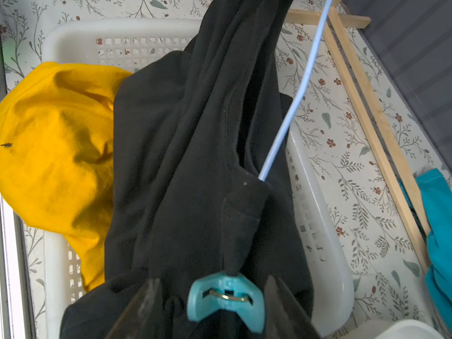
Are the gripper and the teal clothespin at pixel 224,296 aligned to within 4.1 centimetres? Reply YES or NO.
YES.
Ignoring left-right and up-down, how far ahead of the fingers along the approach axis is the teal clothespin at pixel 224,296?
1.7 centimetres.
